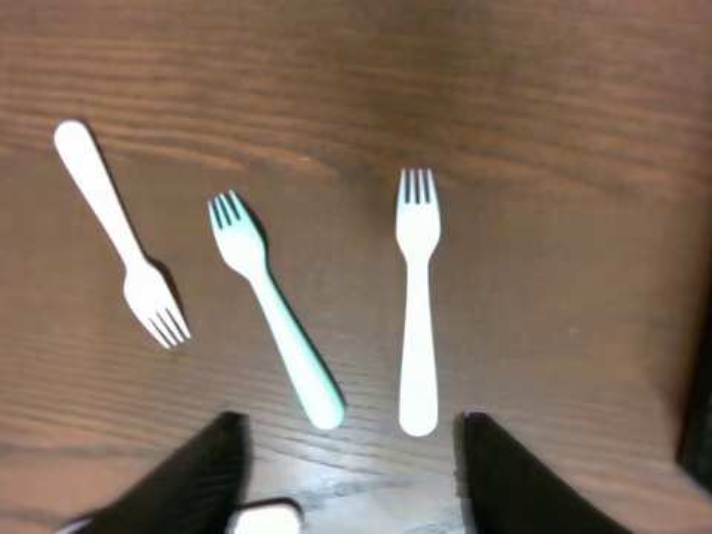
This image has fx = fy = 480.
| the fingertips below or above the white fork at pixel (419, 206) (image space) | Below. |
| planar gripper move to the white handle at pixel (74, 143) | Left: 0.176 m, up: 0.009 m. |
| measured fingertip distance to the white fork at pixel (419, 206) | 0.208 m. |
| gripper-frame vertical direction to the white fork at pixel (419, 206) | Down. |
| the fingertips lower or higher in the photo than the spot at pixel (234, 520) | Higher. |
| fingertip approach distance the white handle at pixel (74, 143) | 0.240 m. |
